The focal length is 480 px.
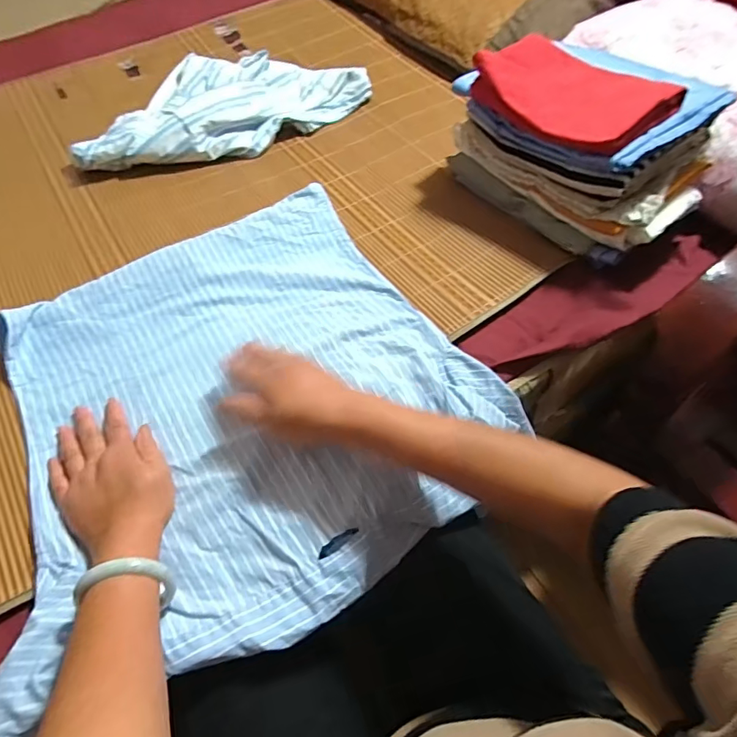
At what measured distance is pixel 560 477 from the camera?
13.91 inches

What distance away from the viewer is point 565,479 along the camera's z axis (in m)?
0.35

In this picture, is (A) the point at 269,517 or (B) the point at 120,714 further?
(A) the point at 269,517

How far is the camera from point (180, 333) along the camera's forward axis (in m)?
0.57

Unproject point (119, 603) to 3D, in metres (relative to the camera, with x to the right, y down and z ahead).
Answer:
(-0.182, 0.172, 0.348)

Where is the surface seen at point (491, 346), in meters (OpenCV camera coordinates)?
(0.147, -0.027, 0.569)

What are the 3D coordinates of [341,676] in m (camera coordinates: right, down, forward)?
(-0.027, 0.307, 0.474)

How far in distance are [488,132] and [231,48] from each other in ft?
2.12

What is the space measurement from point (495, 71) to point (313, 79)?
0.39 m

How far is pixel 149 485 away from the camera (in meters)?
0.44

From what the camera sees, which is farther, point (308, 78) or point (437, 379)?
point (308, 78)

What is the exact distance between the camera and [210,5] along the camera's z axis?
1146mm

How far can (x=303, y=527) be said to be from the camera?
439 mm

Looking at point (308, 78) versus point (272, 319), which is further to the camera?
point (308, 78)

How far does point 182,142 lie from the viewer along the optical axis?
0.74 metres

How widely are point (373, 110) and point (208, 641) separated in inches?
33.65

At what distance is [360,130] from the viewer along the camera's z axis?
0.83 m

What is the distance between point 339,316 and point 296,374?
15.5 cm

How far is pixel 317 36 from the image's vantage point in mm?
1011

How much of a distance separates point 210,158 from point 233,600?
66.7 cm

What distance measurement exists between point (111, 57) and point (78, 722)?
1.09m

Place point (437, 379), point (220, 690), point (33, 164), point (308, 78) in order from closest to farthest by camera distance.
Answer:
point (220, 690) → point (437, 379) → point (33, 164) → point (308, 78)

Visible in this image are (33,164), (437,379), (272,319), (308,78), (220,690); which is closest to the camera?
(220,690)
